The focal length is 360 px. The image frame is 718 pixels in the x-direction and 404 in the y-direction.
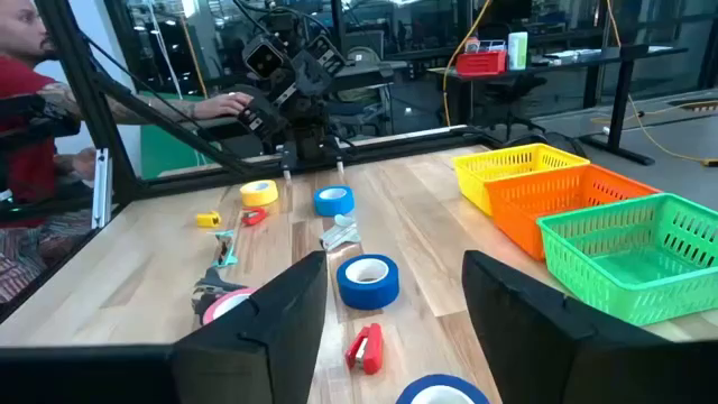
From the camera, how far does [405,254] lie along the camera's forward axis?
43.0cm

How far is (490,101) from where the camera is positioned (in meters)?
2.90

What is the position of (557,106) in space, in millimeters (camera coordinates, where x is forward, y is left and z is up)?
(3432, -1809, 919)

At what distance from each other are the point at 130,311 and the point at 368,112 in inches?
107.70

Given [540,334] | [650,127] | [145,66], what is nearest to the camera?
[540,334]

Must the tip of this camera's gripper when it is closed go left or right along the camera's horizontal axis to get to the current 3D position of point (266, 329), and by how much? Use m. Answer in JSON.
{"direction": "left", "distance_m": 0.028}

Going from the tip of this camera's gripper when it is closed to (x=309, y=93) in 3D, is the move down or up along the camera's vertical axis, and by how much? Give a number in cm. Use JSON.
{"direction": "up", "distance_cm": 17.4}

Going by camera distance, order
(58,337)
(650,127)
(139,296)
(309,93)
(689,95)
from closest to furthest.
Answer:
(58,337)
(139,296)
(309,93)
(650,127)
(689,95)

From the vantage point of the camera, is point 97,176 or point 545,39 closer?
point 97,176

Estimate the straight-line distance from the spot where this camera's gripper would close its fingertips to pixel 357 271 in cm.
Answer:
26.9

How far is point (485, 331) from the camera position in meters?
0.09

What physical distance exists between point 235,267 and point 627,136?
3349 mm

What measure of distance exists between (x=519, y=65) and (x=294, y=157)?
1.59 m

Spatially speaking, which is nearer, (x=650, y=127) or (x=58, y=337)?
(x=58, y=337)

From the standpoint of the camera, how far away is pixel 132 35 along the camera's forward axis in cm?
265.3

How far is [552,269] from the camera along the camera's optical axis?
0.35m

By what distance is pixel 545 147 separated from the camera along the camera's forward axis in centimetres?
55.3

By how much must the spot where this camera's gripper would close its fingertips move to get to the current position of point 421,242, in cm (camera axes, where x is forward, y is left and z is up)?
(33.8, -5.6, -3.1)

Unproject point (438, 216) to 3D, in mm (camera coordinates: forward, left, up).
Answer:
(506, -99, -19)

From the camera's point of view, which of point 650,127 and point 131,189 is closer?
point 131,189

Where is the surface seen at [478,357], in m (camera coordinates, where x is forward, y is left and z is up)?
(0.286, -0.088, -0.123)

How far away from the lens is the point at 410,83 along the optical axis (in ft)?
10.08

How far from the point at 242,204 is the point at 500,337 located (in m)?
0.58

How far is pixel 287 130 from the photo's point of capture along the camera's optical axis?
73.5 centimetres

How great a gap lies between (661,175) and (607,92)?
5.156ft

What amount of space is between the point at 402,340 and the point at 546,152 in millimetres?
397

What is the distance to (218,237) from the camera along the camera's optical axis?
0.46 meters
